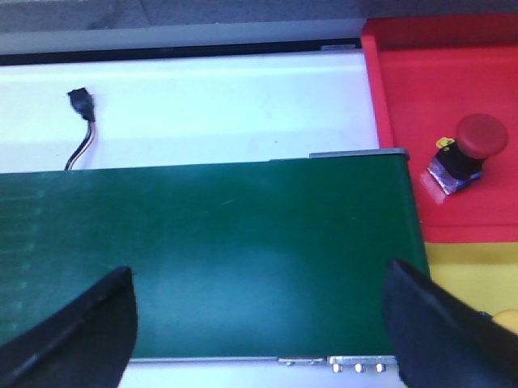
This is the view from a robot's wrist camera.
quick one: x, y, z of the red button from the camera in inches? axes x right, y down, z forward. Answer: (6.9, -1.4, 12.2)
